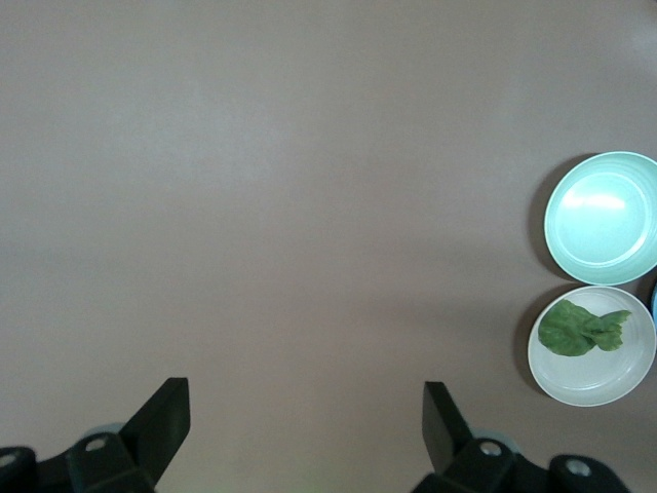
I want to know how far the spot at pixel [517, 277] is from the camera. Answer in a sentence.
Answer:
The spot at pixel [517, 277] sits 24.5 in from the camera.
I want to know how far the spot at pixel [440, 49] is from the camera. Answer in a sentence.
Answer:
The spot at pixel [440, 49] sits 22.5 in from the camera.
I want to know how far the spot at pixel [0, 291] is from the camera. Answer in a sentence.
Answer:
The spot at pixel [0, 291] sits 25.0 in from the camera.
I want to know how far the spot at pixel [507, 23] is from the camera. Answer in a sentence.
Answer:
The spot at pixel [507, 23] sits 22.3 in from the camera.
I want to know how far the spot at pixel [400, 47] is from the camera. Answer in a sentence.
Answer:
The spot at pixel [400, 47] sits 22.5 in from the camera.
